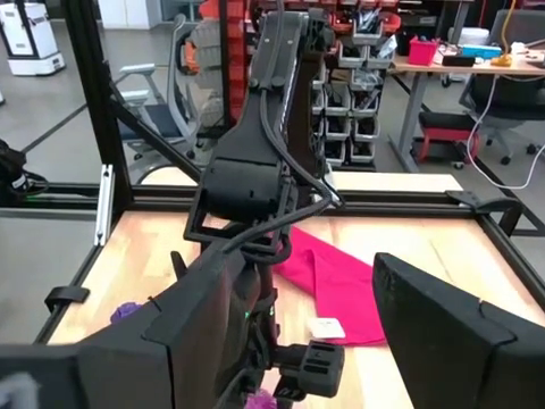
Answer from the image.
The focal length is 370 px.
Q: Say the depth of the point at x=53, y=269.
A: 172.2 cm
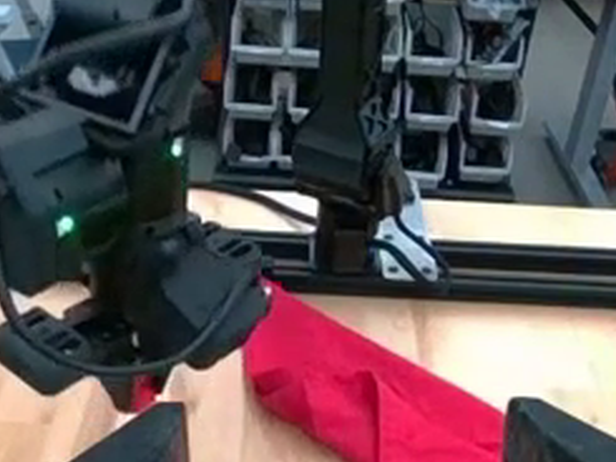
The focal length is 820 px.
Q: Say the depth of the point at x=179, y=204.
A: 44.2 cm
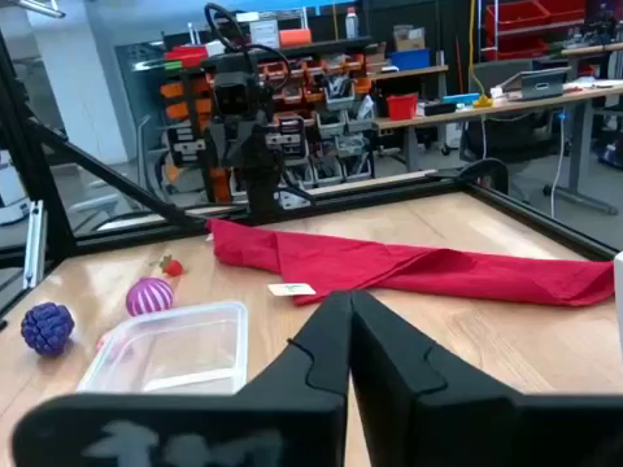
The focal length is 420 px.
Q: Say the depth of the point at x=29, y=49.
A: 433.1 cm
